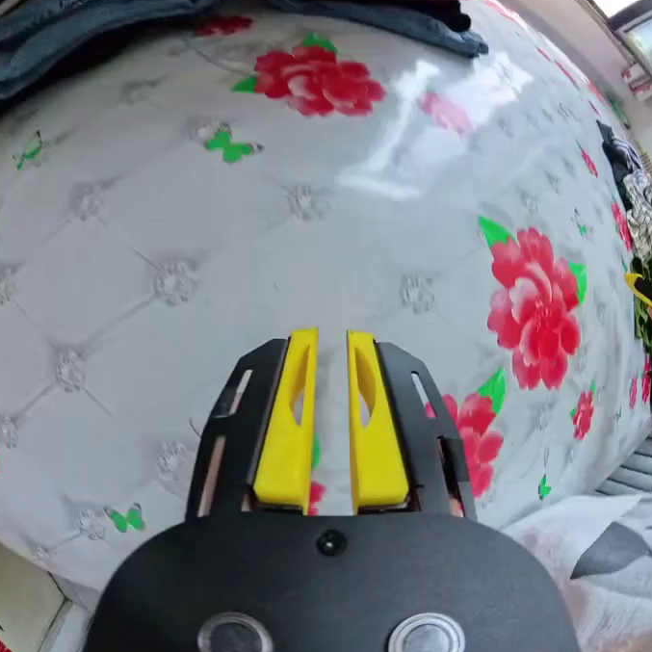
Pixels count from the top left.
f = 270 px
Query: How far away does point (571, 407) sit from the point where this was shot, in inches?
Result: 11.0
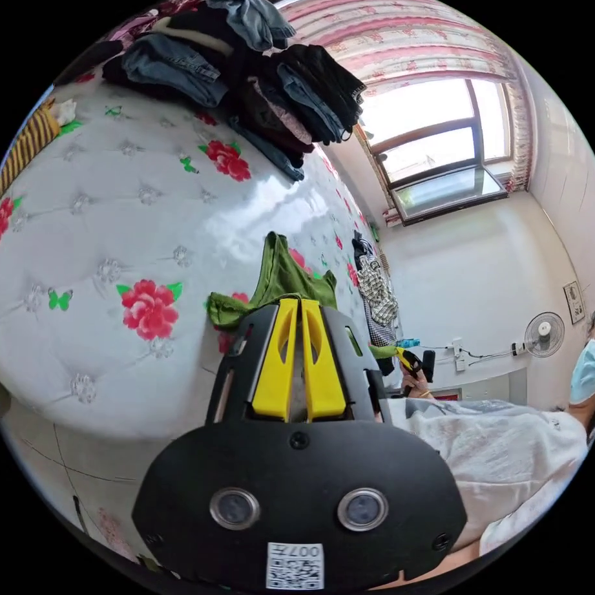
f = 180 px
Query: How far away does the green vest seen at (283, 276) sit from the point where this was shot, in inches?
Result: 17.4
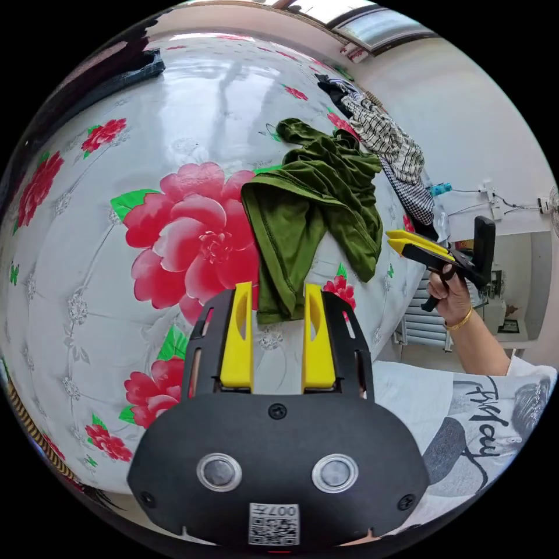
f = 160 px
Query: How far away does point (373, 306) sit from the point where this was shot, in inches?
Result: 12.2
